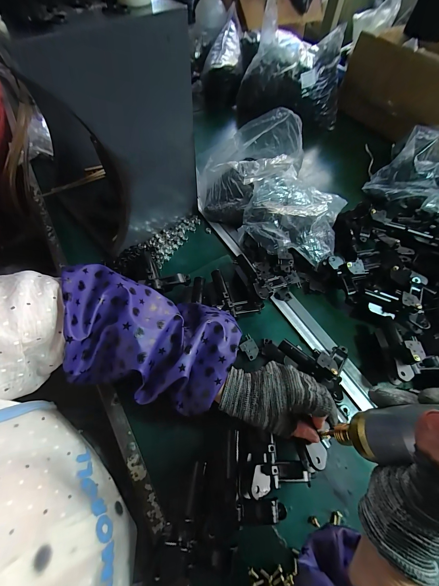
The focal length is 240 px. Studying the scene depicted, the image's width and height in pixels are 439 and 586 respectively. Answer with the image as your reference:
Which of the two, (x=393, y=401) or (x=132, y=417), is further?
(x=132, y=417)

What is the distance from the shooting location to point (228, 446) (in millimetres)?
279

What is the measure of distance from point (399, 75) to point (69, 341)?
92.7cm

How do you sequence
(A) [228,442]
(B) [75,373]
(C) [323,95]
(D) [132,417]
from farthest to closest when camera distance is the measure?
(C) [323,95] → (D) [132,417] → (A) [228,442] → (B) [75,373]

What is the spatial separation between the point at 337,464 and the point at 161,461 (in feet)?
0.704

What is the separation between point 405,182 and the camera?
0.531 meters

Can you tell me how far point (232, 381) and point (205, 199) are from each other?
357mm

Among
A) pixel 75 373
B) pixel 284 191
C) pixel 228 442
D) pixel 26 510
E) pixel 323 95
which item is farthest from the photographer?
pixel 323 95

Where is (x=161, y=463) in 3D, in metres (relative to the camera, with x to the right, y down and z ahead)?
(-0.070, 0.205, 0.293)

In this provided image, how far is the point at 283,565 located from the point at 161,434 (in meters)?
0.182

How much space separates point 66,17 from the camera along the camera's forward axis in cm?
23.3

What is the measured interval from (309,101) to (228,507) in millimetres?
892

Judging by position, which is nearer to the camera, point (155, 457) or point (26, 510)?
point (26, 510)

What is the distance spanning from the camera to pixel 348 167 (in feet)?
2.207

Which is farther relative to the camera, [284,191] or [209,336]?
[284,191]

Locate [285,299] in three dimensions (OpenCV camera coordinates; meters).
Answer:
(0.112, 0.010, 0.411)

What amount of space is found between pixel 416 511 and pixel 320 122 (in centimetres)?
88.1

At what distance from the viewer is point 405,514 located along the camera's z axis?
0.470ft

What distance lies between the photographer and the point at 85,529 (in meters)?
0.191

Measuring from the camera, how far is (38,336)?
213 millimetres

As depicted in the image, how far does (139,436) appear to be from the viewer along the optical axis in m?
0.308

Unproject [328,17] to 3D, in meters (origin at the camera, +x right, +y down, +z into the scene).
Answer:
(0.337, -0.848, 0.751)

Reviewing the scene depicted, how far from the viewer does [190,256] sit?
0.463 metres
